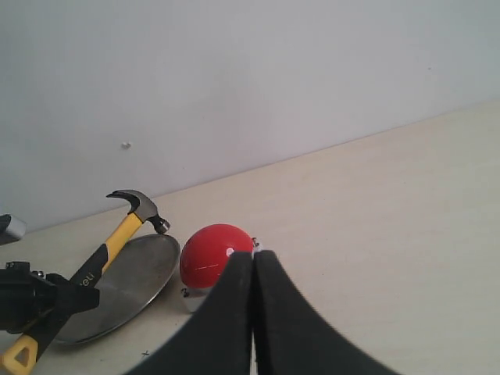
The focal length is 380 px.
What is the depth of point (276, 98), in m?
0.657
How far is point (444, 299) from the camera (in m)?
0.337
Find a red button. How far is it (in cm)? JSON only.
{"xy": [211, 254], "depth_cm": 42.6}
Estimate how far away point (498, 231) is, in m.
0.379
